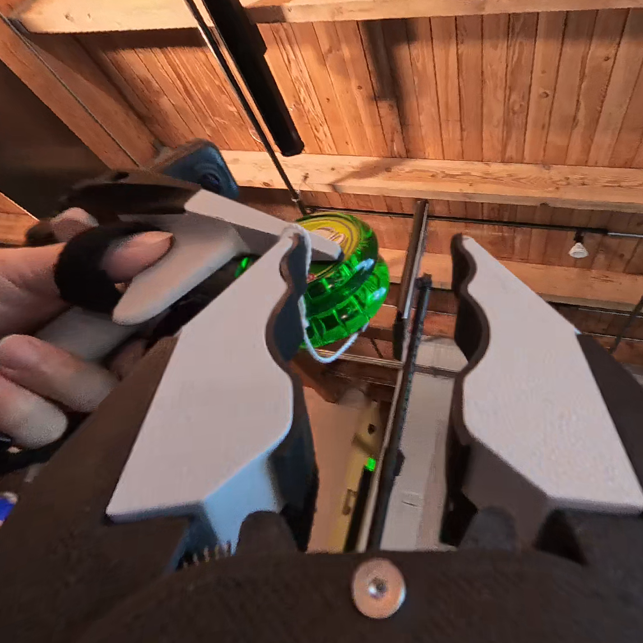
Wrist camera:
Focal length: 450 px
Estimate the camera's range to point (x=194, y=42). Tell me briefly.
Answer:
I'd estimate 2.68 meters.
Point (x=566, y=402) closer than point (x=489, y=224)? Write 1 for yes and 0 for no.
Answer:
1
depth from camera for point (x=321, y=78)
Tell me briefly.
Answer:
It's about 2.61 meters away.
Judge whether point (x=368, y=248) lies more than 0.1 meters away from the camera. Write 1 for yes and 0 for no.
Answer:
1
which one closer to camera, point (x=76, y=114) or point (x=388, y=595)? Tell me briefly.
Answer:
Point (x=388, y=595), by the look of it.
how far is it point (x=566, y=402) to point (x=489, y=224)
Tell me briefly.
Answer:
I'd say 3.64 meters.
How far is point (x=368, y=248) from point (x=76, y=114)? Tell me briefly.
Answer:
~3.61 meters
